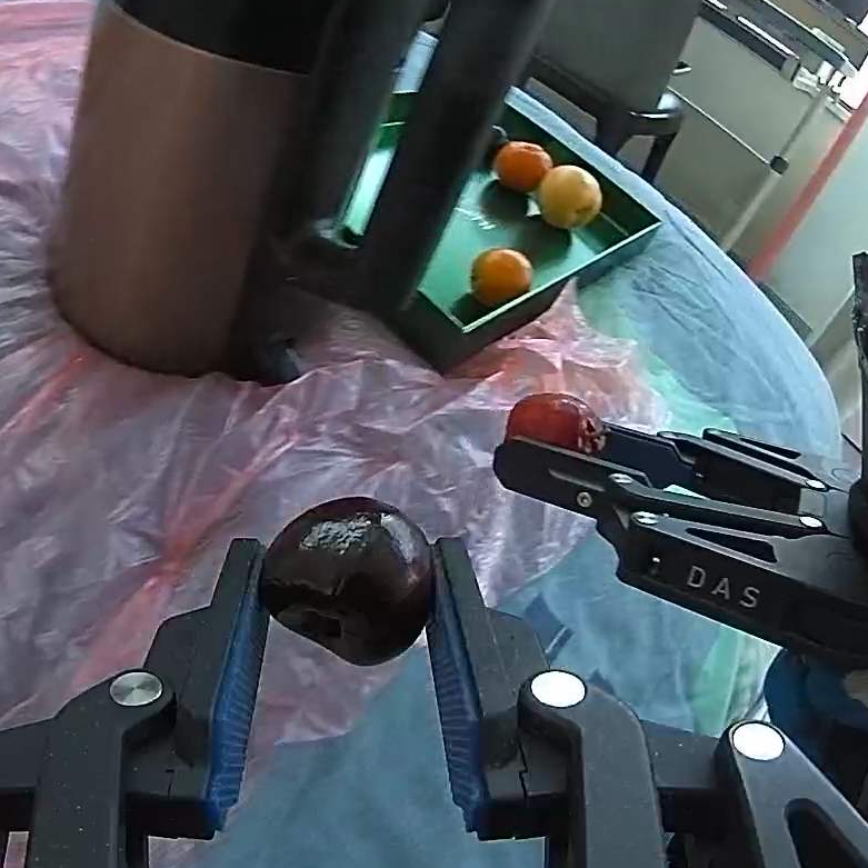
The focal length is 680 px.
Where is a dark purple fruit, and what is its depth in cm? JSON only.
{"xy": [351, 569], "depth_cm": 10.6}
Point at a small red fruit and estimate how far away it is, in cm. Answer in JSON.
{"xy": [556, 419], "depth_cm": 22.9}
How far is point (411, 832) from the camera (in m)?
0.20
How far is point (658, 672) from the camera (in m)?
0.28
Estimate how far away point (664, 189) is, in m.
1.79
